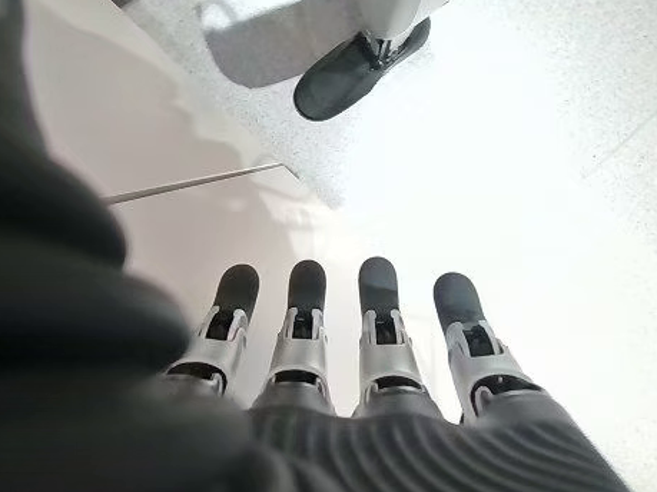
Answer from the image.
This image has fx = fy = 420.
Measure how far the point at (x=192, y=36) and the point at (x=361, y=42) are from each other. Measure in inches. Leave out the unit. 8
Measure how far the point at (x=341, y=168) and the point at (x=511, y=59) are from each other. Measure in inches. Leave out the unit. 9
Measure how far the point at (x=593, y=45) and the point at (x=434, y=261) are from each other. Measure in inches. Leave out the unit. 12
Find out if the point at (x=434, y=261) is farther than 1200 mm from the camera no
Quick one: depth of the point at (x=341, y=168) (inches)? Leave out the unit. 22
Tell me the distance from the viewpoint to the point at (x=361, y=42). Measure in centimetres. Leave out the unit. 52
